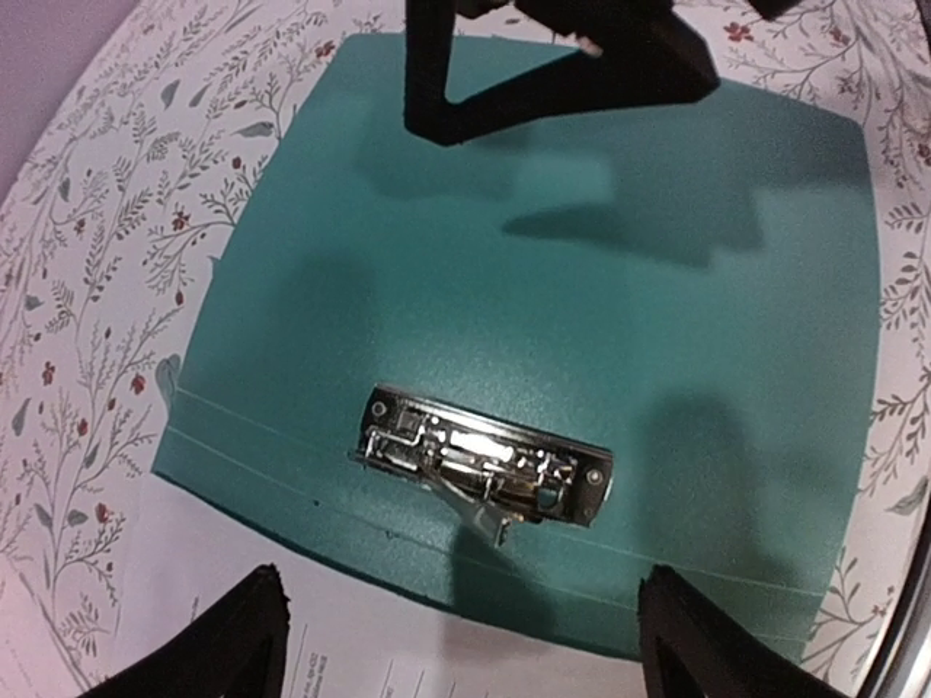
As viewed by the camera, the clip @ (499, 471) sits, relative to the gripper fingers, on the right.
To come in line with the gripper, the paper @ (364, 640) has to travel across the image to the right.
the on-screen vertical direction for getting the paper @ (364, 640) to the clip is up
